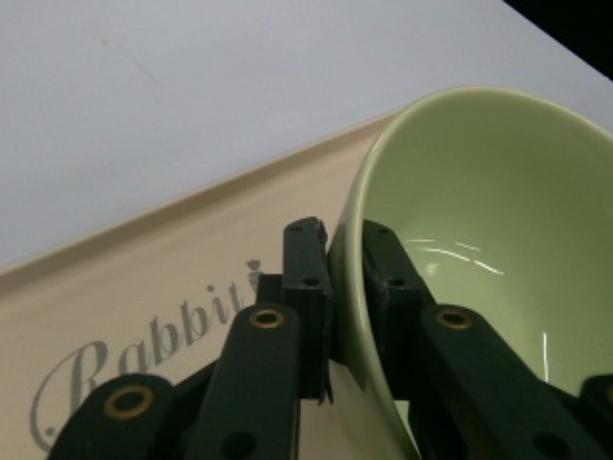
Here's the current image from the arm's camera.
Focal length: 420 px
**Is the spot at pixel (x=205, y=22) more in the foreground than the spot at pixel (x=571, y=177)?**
Nope.

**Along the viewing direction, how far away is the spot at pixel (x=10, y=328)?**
144 millimetres.

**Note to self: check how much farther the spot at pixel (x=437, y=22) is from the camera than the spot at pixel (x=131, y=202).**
204 millimetres.

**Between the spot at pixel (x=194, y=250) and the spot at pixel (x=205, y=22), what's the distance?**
187 millimetres.

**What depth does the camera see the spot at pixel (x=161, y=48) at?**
258 millimetres.

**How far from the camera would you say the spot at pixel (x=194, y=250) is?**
184 millimetres.

